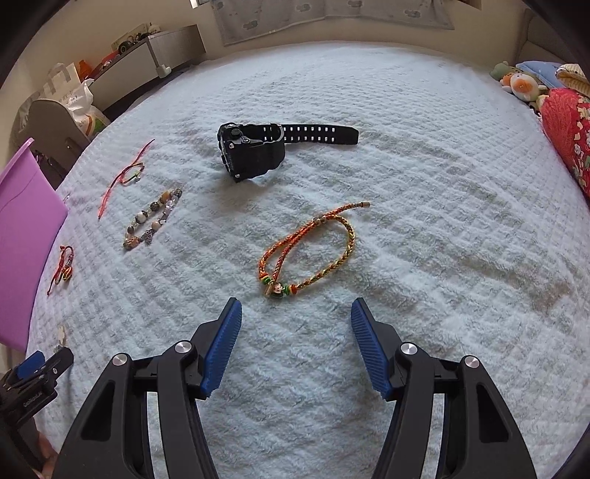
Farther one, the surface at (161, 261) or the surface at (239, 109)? When the surface at (161, 261) and the surface at (239, 109) are compared by camera distance, the farther is the surface at (239, 109).
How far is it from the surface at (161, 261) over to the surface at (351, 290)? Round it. Between the surface at (161, 261) and the surface at (351, 290), the distance is 14 cm.
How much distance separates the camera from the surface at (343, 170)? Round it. Relative to the camera, the surface at (343, 170) sits at a depth of 18 cm.
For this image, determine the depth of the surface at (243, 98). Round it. Relative to the camera, the surface at (243, 98) sits at a depth of 32 cm.
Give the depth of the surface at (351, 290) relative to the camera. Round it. Looking through the camera, the surface at (351, 290) is about 13 cm away.
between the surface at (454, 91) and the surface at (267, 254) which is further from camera Of the surface at (454, 91) and the surface at (267, 254), the more distant from the viewpoint is the surface at (454, 91).
